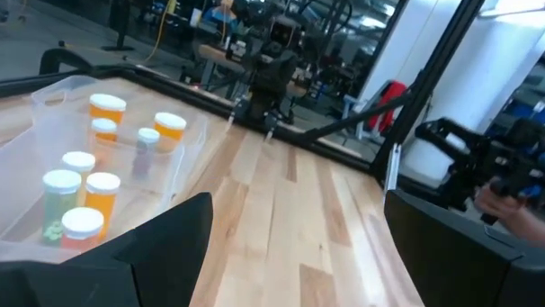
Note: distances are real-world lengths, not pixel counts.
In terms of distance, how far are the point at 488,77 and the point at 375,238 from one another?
4381 millimetres

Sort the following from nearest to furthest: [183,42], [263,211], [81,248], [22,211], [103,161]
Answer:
[81,248] < [22,211] < [103,161] < [263,211] < [183,42]

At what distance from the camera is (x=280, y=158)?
662 mm

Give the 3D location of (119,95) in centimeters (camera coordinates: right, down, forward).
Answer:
(-33.4, -12.5, 62.8)

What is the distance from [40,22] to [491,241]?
5.346m

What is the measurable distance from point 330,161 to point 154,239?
74.6 cm

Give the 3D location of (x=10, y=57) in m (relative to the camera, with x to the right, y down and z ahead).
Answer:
(-2.395, -0.878, 2.618)

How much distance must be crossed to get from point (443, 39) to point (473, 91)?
3.988 meters

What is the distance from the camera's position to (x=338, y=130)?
77.8cm

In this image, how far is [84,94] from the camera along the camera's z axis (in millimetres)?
566

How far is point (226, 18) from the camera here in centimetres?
357.9

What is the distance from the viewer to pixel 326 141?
870mm

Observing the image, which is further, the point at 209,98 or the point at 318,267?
the point at 209,98

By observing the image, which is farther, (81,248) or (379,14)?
(379,14)

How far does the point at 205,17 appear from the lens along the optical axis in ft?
11.960

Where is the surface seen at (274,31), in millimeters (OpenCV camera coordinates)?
(4, -244, 585)

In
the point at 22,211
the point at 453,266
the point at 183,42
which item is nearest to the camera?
the point at 453,266

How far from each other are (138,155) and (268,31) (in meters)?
0.375

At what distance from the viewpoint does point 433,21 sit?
155.49 inches

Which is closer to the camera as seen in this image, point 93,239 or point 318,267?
point 93,239

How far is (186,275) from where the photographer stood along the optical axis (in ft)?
0.271

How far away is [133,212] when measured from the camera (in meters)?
0.334

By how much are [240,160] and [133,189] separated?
236 mm
